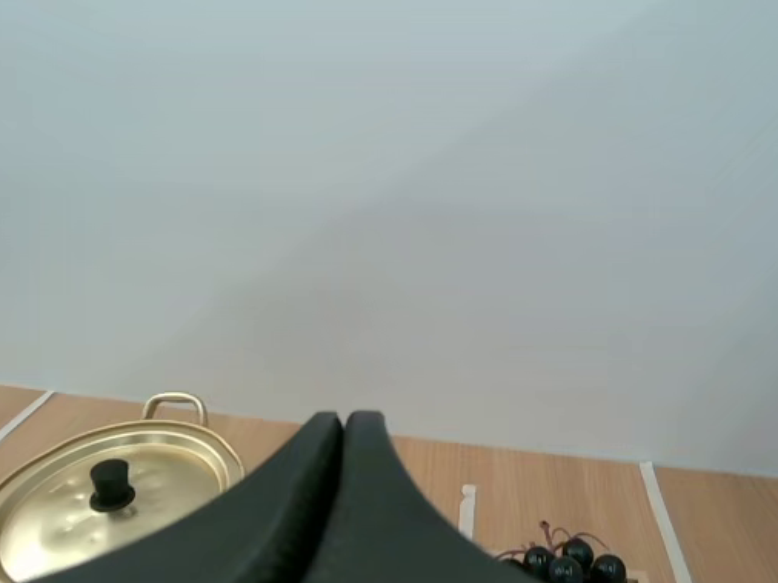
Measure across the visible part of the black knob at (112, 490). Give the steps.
True span ≈ 3.2 cm
Edges: (112, 459), (112, 509)
Apparent span = 509 − 459 = 50 px
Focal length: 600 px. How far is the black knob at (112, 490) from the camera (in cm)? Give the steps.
Depth = focal length × true span ÷ apparent span = 600 × 3.2 ÷ 50 = 38.4 cm
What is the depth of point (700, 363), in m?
0.512
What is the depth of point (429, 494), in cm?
51.2
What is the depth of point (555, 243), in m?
0.490
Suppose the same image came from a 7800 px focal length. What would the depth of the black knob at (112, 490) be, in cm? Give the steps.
Depth = focal length × true span ÷ apparent span = 7800 × 3.2 ÷ 50 = 499.2 cm
